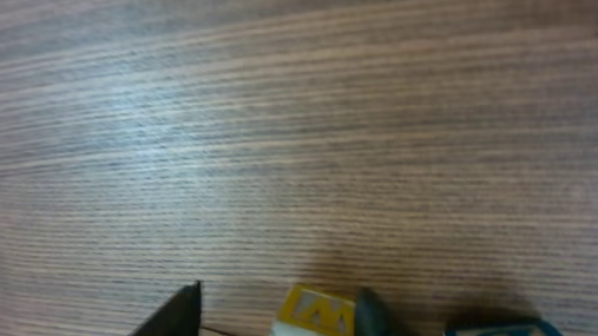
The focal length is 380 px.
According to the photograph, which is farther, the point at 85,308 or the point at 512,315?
the point at 85,308

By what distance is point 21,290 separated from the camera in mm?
158

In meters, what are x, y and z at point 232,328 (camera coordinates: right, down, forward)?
(-0.024, 0.058, 0.138)

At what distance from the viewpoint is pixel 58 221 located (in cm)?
15.3

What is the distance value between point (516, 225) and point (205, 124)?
10.6cm

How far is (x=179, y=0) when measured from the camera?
5.43 inches

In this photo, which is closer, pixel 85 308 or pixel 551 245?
pixel 551 245

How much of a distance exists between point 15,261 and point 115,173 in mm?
64

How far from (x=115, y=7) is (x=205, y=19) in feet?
0.130

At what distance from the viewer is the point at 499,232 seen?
119 millimetres

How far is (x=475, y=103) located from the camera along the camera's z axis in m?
0.119

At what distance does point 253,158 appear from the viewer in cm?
13.4

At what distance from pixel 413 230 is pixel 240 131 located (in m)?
0.067

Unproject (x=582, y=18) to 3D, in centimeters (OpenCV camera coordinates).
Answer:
(8.1, -4.3, 11.3)

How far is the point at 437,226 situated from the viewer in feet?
0.403

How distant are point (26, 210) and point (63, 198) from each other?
0.80 inches

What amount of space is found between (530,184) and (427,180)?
2.9cm

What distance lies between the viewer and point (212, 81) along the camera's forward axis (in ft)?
0.448

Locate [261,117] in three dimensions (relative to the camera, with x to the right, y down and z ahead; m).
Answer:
(-0.013, -0.018, 0.133)

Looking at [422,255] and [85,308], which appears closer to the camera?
[422,255]

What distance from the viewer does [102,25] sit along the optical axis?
0.476ft
